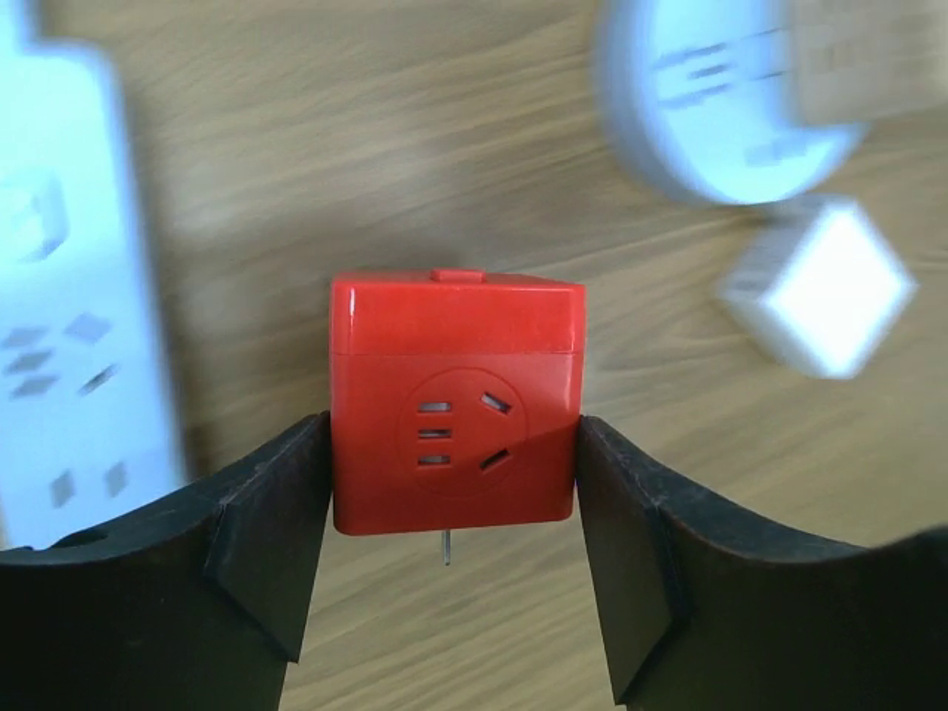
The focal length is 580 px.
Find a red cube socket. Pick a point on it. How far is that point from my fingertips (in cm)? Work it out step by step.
Where the fingertips would meet: at (455, 427), depth ≈ 14.9 cm
Red cube socket: at (455, 363), depth ≈ 13.0 cm
Ahead = object depth - fingertip depth = 13.0 - 14.9 = -1.9 cm
Right of the fingertips ≈ 0.1 cm
Down from the fingertips ≈ -1.6 cm
Total distance = √(ahead² + right² + down²) = √((-1.9)² + 0.1² + (-1.6)²) = 2.5 cm
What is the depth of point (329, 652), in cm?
21.8
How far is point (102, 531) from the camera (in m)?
0.078
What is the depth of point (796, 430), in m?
0.278
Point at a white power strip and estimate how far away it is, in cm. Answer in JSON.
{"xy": [91, 436], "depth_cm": 15.4}
